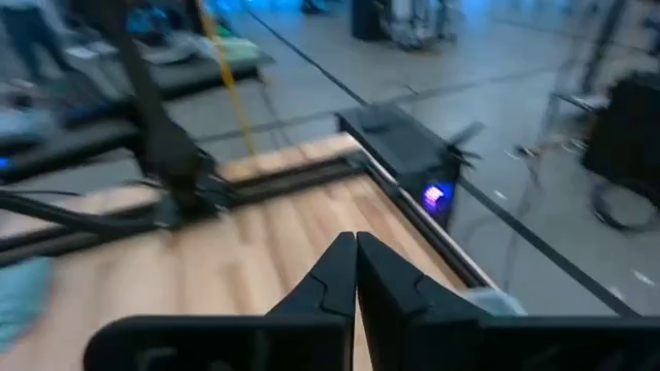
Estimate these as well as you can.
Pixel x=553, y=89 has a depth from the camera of 3.08m.
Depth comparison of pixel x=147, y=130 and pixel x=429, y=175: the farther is pixel x=429, y=175.
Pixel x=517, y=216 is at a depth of 1.77m.
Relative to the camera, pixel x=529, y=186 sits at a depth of 1.98m.
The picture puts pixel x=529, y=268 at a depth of 1.50m.
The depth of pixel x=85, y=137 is 0.82m.
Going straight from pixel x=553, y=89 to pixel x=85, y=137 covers 3.61m.
